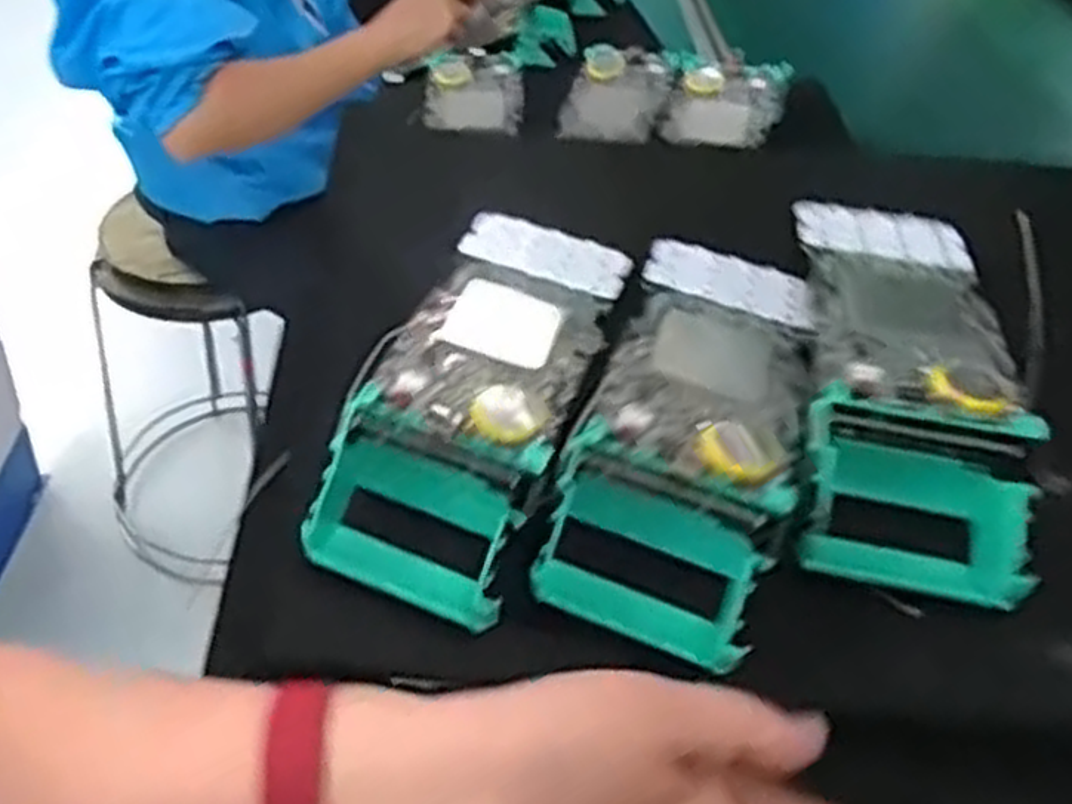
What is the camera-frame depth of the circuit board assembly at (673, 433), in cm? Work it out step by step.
Opposite edges: (765, 266), (633, 642)
True span across the line of sight ≈ 14.8 cm
Span in the image = √((765 − 633)² + (642 − 266)²) = 398 px
Focal length ≈ 1100 px
Distance from the camera = focal length × true span ÷ span in the image = 1100 × 14.8 ÷ 398 = 40.9 cm
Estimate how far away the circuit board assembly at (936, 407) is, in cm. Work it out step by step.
Opposite edges: (920, 215), (923, 596)
True span across the line of sight ≈ 14.2 cm
Span in the image = √((923 − 920)² + (596 − 215)²) = 381 px
Distance from the camera = focal length × true span ÷ span in the image = 1100 × 14.2 ÷ 381 = 41.0 cm
